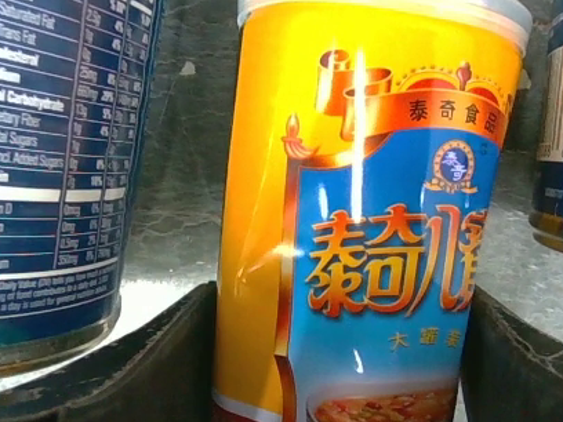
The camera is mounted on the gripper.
Are your fingers closer to the tall can at pixel (x=381, y=57) or the blue soup can at pixel (x=32, y=6)?
=> tall can
